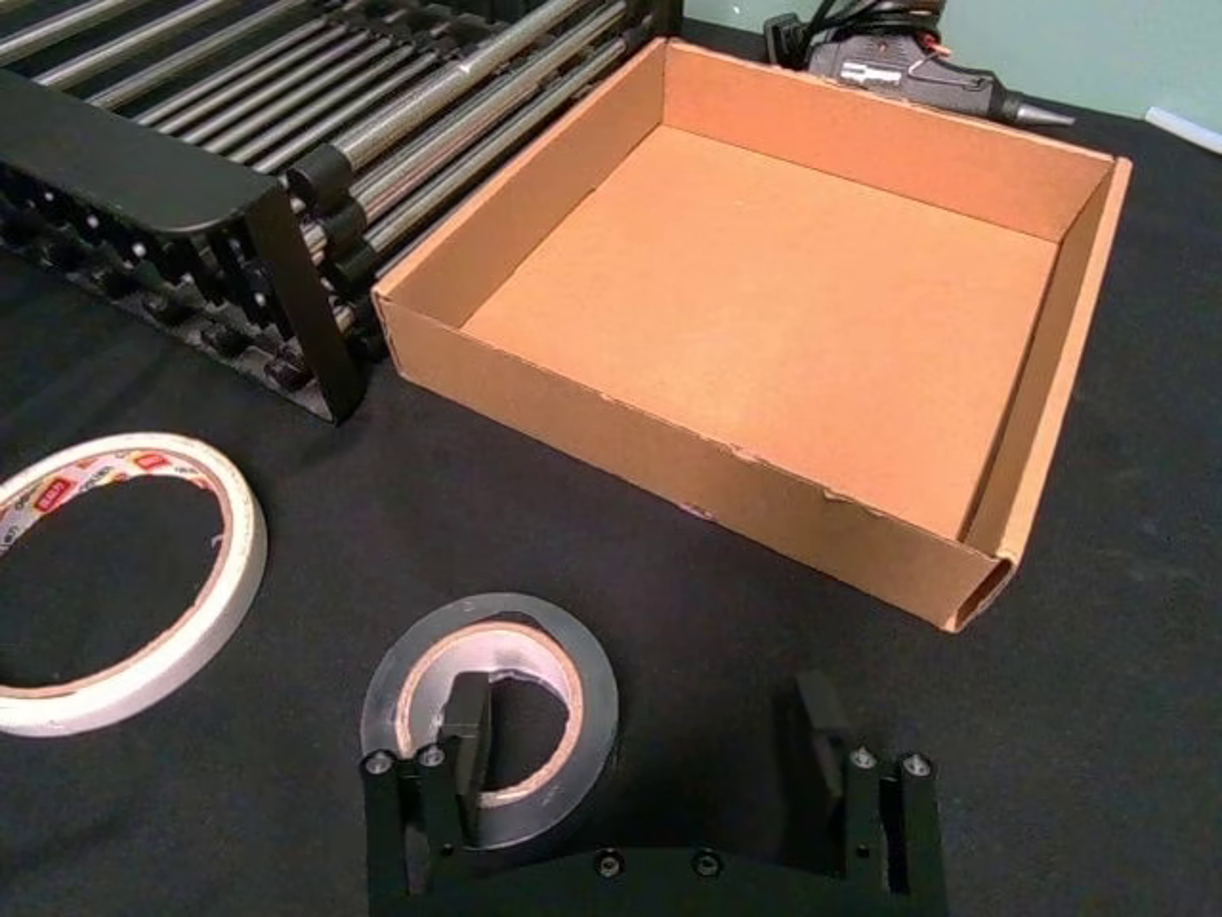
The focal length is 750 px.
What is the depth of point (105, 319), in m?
0.289
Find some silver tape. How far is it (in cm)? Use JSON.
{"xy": [594, 715], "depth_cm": 18.4}
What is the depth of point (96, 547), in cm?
22.8
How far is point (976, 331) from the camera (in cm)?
28.1
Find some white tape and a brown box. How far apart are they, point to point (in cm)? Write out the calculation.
White tape: at (115, 572), depth ≈ 22.3 cm
Brown box: at (629, 447), depth ≈ 22.7 cm
Offset in the image plane ≈ 15.8 cm
Depth offset = 22.7 − 22.3 = 0.4 cm
Distance = √(offset in the image plane² + depth offset²) = √(15.8² + 0.4²) = 15.8 cm
